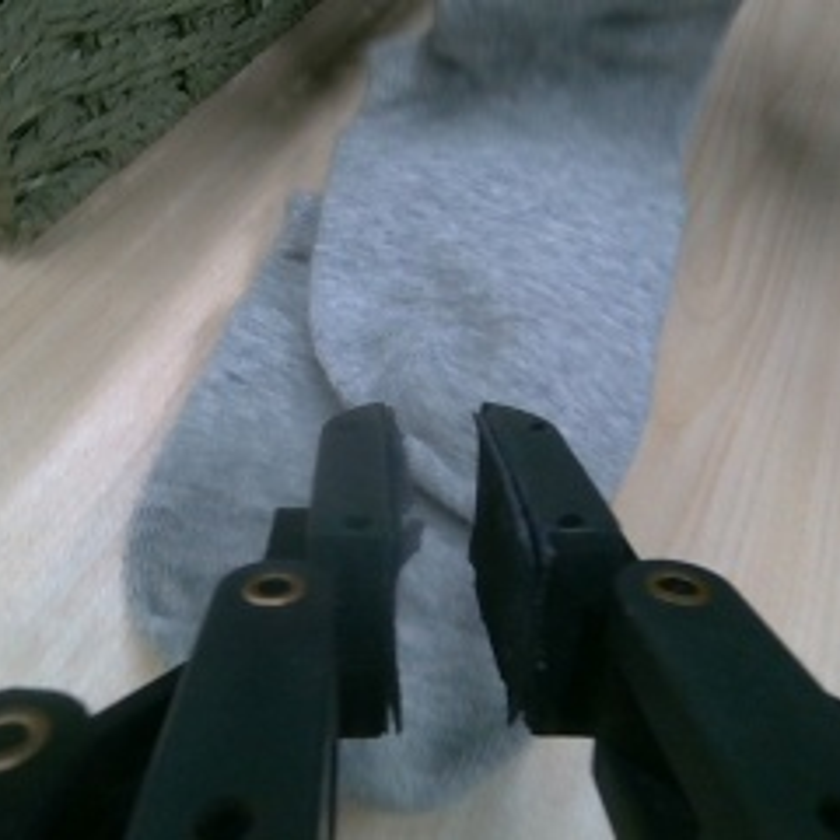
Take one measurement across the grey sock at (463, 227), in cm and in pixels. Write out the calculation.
Real size ≈ 8.3 cm
Edge pixels: (326, 197), (668, 273)
Size in the image = sqrt((668 - 326)^2 + (273 - 197)^2) = 350 px
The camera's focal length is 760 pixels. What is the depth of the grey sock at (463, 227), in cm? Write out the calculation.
Depth = focal length * real size / size in the image = 760 * 8.3 / 350 = 18.0 cm
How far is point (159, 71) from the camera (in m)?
0.154
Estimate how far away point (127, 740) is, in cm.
6.2
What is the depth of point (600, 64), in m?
0.189
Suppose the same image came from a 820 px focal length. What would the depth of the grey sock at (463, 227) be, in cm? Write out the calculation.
Depth = focal length * real size / size in the image = 820 * 8.3 / 350 = 19.4 cm
